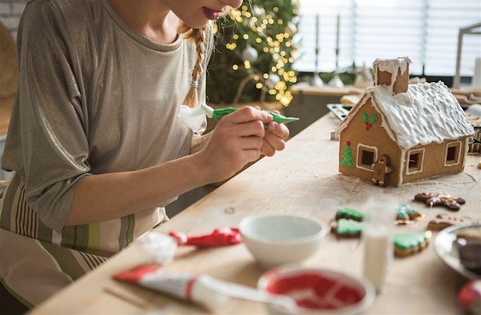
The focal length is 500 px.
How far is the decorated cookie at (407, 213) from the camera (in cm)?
92.7
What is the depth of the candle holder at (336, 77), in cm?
288.7
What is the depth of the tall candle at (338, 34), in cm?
283.8
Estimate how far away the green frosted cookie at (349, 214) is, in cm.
91.4
